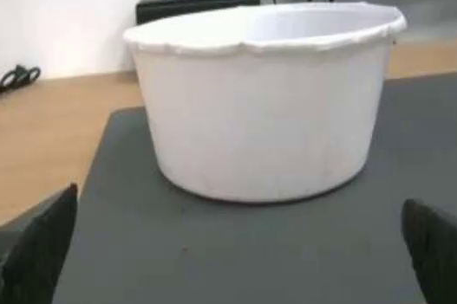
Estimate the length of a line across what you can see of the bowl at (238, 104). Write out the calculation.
Physical span ~ 18.6 cm
Opposite edges: (145, 110), (380, 97)
Span in pixels = sqrt((380 - 145)**2 + (110 - 97)**2) = 235 px
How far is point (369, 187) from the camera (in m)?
0.35
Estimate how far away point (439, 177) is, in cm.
34.9
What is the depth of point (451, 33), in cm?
303.7
